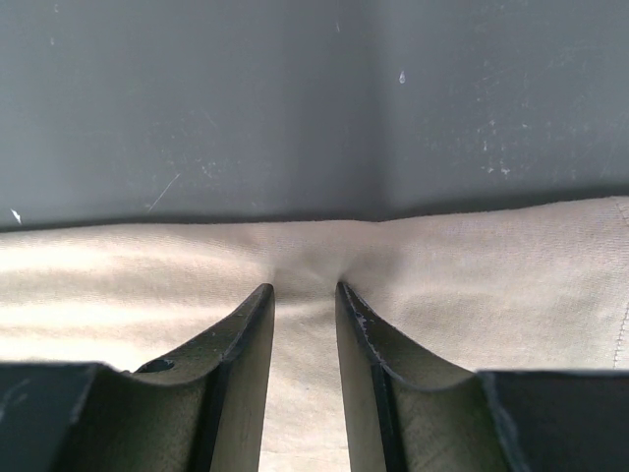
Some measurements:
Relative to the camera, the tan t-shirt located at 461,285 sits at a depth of 5.6 inches.
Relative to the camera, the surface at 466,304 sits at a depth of 5.8 inches.
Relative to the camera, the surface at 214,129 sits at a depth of 5.3 inches.
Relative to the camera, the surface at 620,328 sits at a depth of 5.4 inches.
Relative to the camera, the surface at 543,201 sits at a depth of 4.9 inches.
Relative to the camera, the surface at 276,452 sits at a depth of 7.5 inches.
